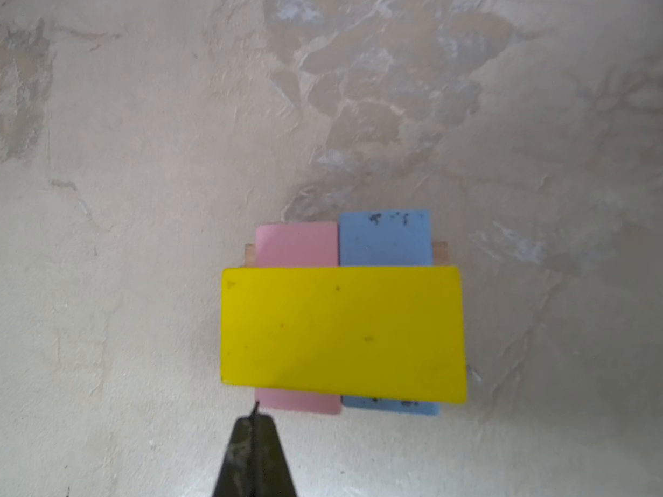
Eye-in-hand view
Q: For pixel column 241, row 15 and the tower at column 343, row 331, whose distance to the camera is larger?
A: Pixel column 241, row 15.
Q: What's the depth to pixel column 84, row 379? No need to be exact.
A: Approx. 159mm.
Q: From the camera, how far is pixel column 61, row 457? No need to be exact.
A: Approx. 156mm.
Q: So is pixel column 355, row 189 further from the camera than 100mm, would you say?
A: Yes.
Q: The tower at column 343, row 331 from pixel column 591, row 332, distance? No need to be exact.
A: Approx. 102mm.
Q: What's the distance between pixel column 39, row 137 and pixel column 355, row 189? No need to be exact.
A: Approx. 175mm.
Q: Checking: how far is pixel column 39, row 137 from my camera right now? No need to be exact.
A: Approx. 172mm.
